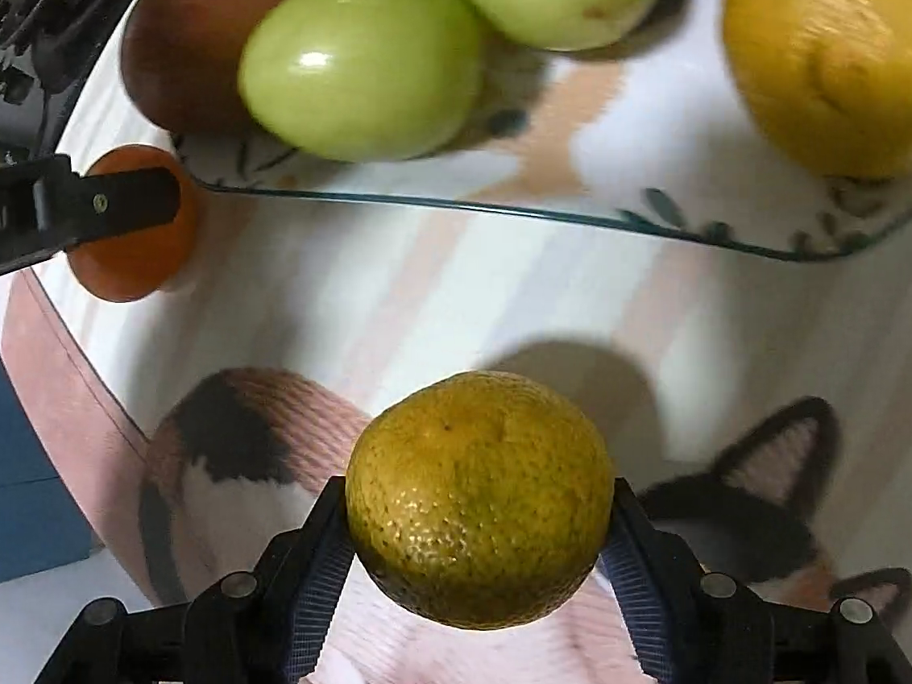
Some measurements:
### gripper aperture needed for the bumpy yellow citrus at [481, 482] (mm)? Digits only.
48

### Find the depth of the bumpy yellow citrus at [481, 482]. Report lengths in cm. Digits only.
7.7

